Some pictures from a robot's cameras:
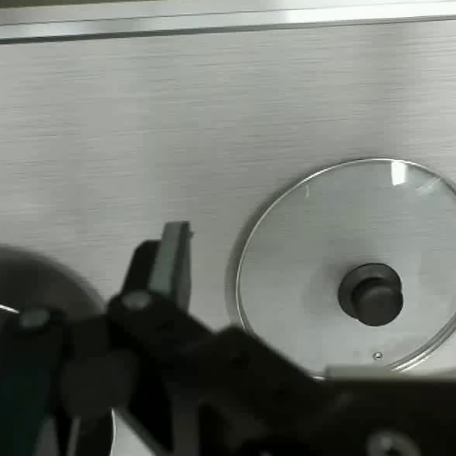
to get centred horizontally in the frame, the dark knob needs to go left.
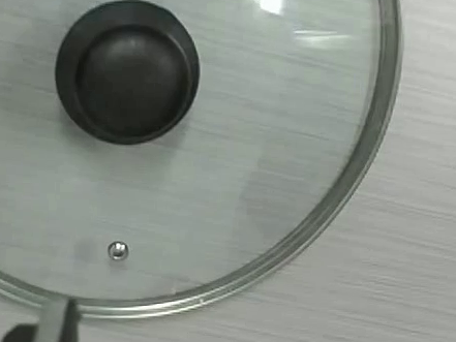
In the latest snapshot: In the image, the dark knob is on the left.
